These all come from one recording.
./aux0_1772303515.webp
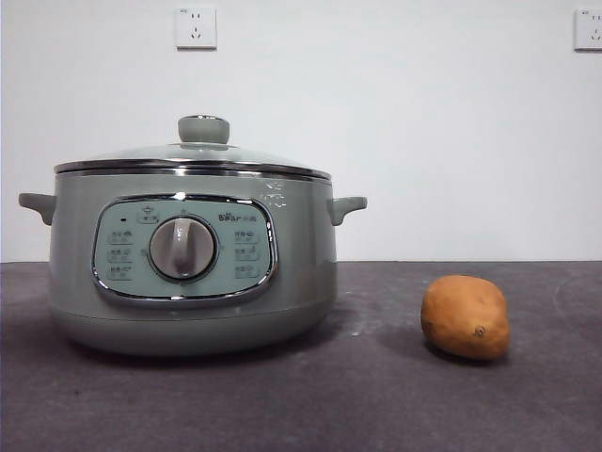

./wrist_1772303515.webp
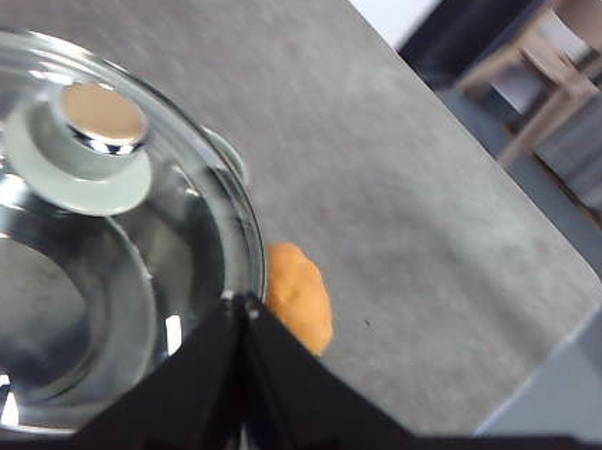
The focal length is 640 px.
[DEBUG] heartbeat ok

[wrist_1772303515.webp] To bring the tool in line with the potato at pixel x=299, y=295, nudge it right.
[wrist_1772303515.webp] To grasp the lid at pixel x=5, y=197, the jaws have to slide left.
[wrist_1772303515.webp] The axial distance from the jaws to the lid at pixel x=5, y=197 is 10.6 inches.
